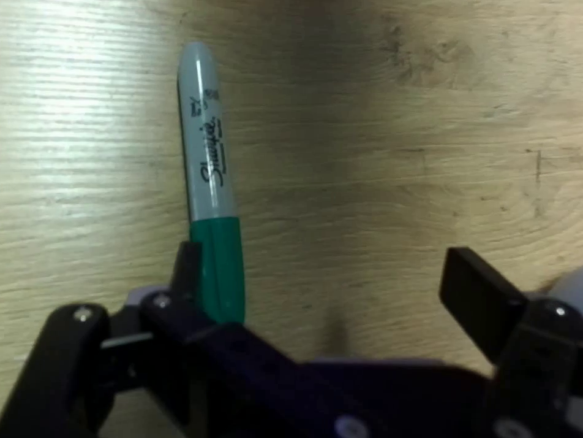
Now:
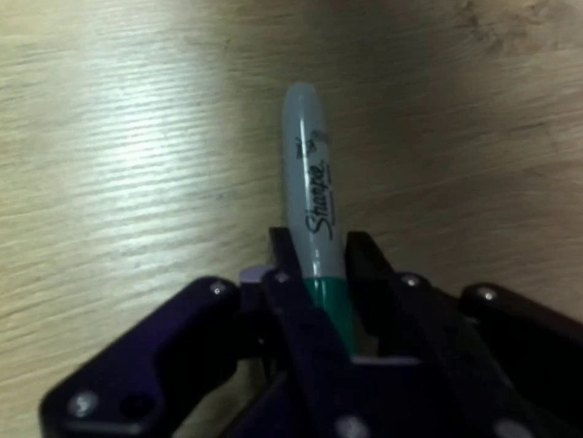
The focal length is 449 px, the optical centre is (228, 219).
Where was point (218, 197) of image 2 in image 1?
[150, 164]
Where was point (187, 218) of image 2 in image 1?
[120, 178]
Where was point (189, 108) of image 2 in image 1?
[137, 74]
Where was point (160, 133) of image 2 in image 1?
[106, 93]
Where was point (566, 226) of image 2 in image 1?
[416, 236]
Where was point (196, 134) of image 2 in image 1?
[140, 101]
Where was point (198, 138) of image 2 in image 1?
[141, 105]
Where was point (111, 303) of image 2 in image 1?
[42, 242]
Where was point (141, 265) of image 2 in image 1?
[73, 214]
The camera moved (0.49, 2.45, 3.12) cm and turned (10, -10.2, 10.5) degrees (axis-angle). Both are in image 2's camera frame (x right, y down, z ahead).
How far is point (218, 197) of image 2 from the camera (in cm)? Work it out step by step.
Same point in image 1: (150, 164)
Lens distortion: small
With the camera's turn undone = (150, 164) rotated by (-10, 10.2, -10.5) degrees = (229, 250)
Shift in y = 250 - 197 = 53 px
Pixels from centre = 250 - 219 = 31 px
Depth = (focal length * move down - pixels from centre * move ahead) / shift = (449 * 2.45 - 31 * 3.12) / 53 = (1100.05 - 96.72) / 53 = 1003.33 / 53 = 18.9 cm
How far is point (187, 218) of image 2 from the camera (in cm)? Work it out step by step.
Same point in image 1: (120, 178)
Lens distortion: small
With the camera's turn undone = (120, 178) rotated by (-10, 10.2, -10.5) degrees = (203, 269)
Shift in y = 269 - 218 = 51 px
Pixels from centre = 269 - 219 = 50 px
Depth = (focal length * move down - pixels from centre * move ahead) / shift = (449 * 2.45 - 50 * 3.12) / 51 = (1100.05 - 156) / 51 = 944.05 / 51 = 18.5 cm
